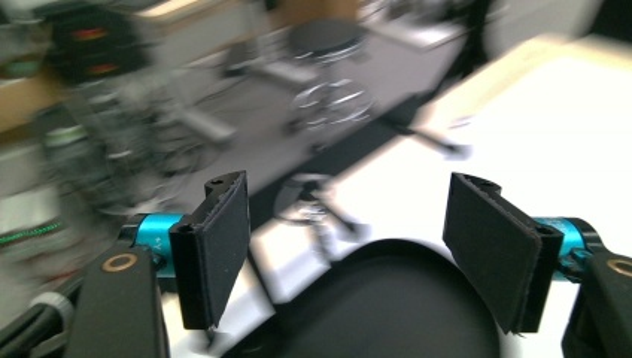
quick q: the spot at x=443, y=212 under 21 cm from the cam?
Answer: No.
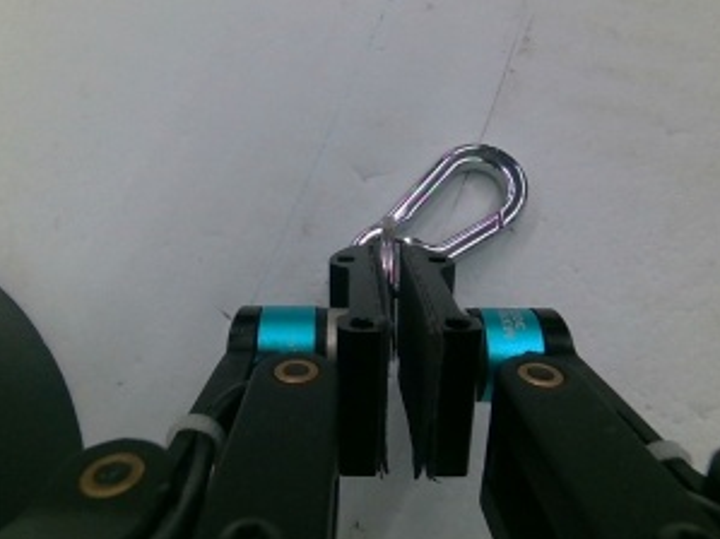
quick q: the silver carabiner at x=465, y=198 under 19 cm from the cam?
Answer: Yes.
